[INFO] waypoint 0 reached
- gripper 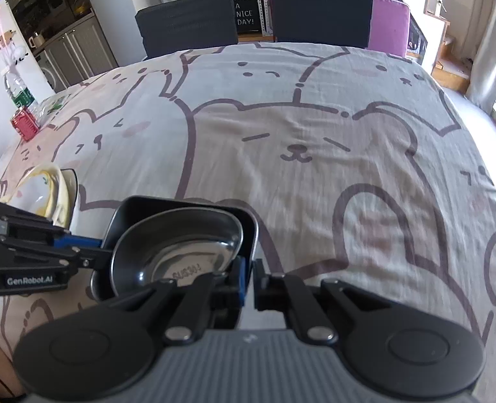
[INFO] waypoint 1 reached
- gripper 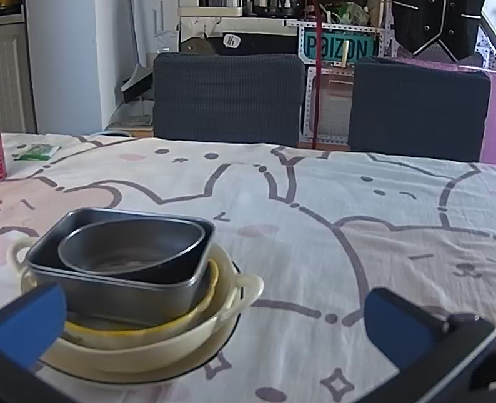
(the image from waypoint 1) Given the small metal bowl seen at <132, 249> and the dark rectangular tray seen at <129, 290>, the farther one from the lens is the small metal bowl.
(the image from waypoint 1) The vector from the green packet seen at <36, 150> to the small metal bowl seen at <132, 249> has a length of 20.1 inches.
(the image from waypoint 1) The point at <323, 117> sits 91.0 inches from the camera.
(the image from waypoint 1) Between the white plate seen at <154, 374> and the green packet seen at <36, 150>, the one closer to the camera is the white plate.
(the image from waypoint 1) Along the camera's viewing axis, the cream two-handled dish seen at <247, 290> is 14.4 inches out.
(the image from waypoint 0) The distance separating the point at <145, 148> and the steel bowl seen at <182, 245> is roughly 8.2 inches.
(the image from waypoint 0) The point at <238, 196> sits 10.2 inches from the camera.
